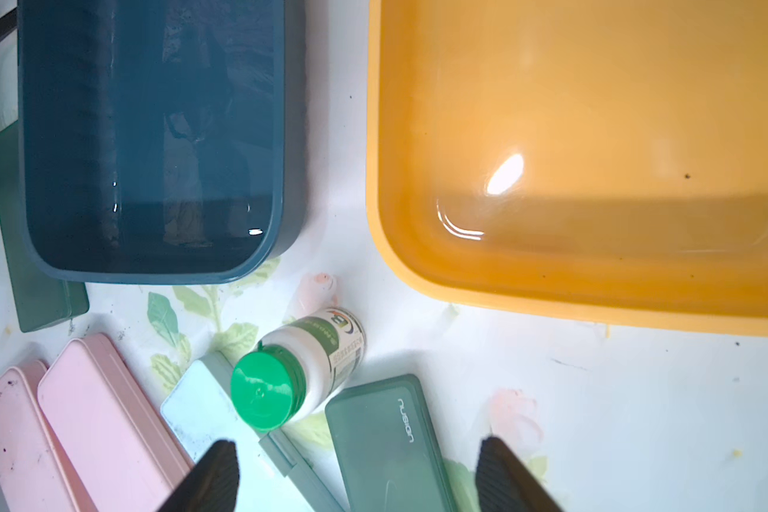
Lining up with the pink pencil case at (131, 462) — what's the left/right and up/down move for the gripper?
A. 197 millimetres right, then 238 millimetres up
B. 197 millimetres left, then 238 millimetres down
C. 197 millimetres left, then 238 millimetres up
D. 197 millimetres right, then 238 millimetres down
B

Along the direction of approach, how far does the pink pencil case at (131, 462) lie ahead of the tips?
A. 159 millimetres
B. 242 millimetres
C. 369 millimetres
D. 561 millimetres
A

